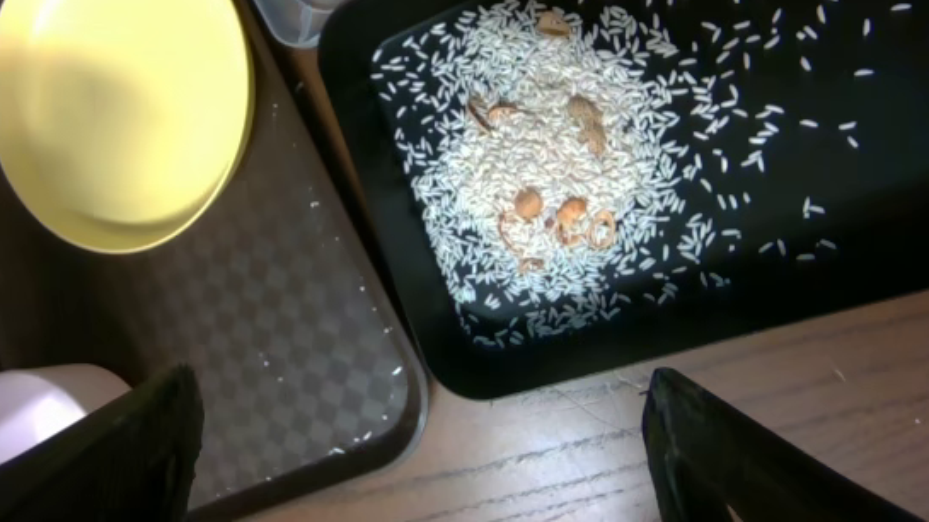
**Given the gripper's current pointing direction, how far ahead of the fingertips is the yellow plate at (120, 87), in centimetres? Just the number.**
25.7

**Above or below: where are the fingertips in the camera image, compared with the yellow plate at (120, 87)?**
below

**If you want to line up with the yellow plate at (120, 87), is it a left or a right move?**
left

